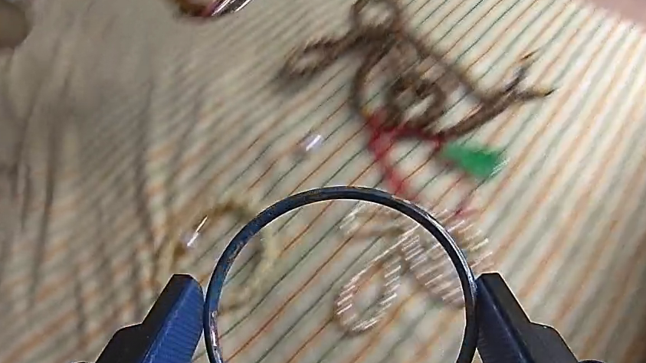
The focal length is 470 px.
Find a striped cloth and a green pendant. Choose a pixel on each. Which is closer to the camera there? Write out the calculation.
Striped cloth: pixel (83, 148), depth ≈ 25.0 cm
Green pendant: pixel (480, 161), depth ≈ 21.9 cm
Comparison: 21.9 < 25.0
Answer: green pendant
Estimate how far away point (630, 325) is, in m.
0.164
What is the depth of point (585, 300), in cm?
17.4
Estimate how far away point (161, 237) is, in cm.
21.4
